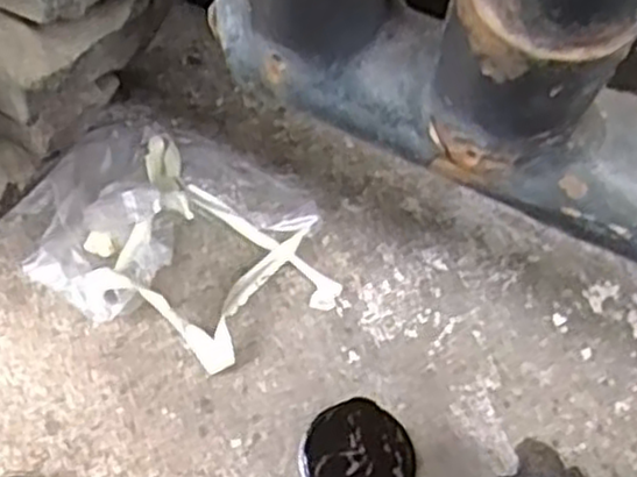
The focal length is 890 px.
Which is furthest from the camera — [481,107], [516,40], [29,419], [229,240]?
[229,240]

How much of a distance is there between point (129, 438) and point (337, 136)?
31.5 cm

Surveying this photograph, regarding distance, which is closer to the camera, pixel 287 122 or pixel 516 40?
pixel 516 40

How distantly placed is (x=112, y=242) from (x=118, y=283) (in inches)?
1.88

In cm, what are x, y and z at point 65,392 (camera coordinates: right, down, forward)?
(-19.4, 11.9, 67.5)

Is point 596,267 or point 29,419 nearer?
point 29,419

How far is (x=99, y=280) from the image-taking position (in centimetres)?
66.2

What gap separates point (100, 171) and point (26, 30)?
0.32 meters

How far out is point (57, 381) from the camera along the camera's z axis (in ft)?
2.23

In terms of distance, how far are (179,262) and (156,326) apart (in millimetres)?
59

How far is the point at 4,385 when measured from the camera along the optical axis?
0.68 meters

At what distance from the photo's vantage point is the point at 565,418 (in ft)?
2.25

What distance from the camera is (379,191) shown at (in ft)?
2.55

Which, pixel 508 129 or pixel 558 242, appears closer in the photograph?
pixel 508 129

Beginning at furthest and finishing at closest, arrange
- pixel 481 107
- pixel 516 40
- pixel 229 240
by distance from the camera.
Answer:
pixel 229 240 → pixel 481 107 → pixel 516 40

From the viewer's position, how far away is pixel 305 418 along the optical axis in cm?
67.9

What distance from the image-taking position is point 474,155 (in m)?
0.28

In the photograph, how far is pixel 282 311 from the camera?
0.72 meters

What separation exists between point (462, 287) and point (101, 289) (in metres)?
0.29

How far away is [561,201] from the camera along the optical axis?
283 mm

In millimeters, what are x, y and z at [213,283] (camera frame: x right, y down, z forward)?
(-87, 37, 730)

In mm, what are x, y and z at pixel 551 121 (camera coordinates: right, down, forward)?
(65, -33, 250)

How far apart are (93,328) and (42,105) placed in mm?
327
